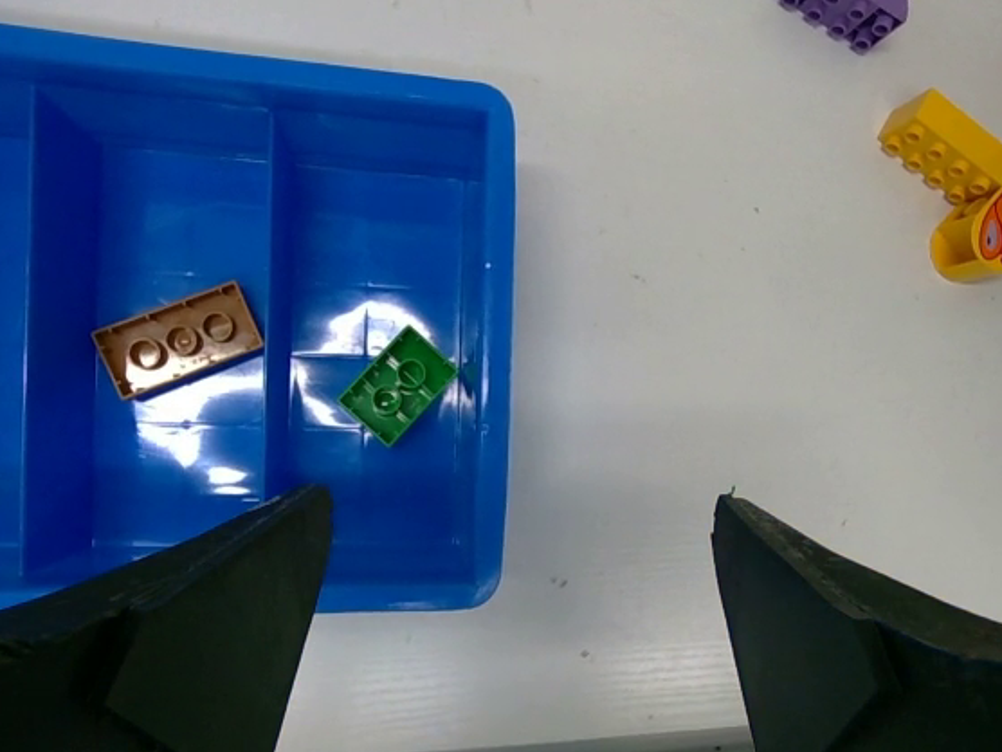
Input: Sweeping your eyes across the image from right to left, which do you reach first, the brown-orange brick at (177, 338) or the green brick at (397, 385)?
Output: The green brick
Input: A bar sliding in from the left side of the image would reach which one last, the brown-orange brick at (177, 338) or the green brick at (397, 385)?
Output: The green brick
